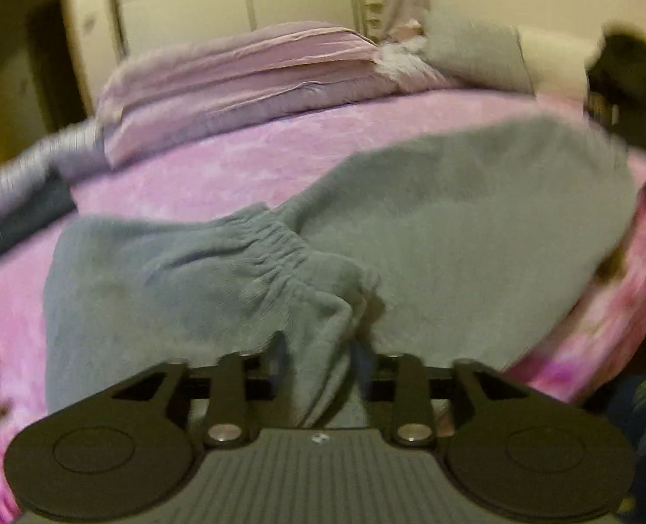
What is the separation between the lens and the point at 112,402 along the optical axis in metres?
0.06

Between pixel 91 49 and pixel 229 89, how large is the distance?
5.788ft

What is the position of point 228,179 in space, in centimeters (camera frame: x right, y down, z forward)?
(-13.6, -11.9, 44.1)

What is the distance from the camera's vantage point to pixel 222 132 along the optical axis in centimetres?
74.0

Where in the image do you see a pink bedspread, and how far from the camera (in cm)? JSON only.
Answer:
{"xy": [251, 159], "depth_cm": 50.4}

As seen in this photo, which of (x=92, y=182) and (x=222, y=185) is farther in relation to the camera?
(x=92, y=182)

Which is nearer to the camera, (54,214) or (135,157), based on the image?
(54,214)

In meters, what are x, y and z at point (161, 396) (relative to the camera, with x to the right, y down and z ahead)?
(-0.040, 0.034, 0.069)

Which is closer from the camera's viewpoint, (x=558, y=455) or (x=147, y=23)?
(x=558, y=455)

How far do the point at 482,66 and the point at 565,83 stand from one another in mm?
362

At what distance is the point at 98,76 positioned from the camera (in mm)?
1497

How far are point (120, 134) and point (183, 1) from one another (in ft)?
5.78

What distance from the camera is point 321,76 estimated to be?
78.7 centimetres

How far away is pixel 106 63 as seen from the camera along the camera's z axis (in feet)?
4.84

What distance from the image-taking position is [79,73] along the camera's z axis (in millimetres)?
1409

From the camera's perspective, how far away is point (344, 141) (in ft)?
1.71

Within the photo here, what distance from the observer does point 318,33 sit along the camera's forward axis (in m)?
0.72

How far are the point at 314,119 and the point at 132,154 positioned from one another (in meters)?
0.46
